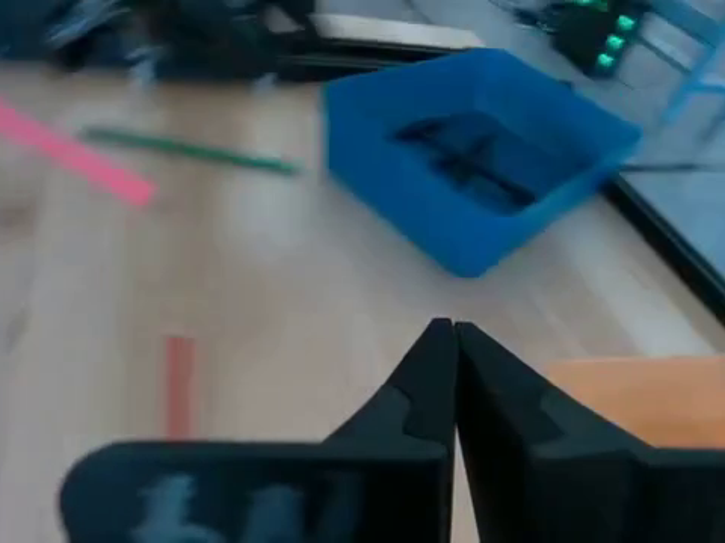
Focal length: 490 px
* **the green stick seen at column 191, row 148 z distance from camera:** 40.0 centimeters
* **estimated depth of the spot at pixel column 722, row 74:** 291.4 centimeters
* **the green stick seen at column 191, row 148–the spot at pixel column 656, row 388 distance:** 37.0 centimeters
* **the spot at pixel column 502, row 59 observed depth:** 49.5 centimeters
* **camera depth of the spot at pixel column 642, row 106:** 301.9 centimeters
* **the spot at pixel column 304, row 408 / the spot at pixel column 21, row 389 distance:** 13.3 centimeters
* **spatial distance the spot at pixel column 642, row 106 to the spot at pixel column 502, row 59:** 314.1 centimeters
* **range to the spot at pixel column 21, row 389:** 24.2 centimeters
